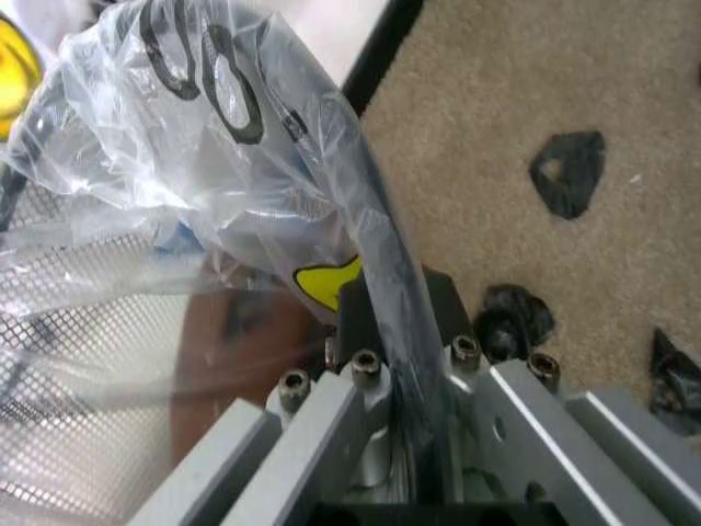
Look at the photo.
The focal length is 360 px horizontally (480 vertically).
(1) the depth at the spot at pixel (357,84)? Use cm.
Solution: 47.4 cm
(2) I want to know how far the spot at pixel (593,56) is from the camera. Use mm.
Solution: 336 mm
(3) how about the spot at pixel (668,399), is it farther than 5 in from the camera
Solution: Yes
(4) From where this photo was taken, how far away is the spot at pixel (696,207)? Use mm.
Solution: 279 mm
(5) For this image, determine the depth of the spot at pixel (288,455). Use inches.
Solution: 2.6 in
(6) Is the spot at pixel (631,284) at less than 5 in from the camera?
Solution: No
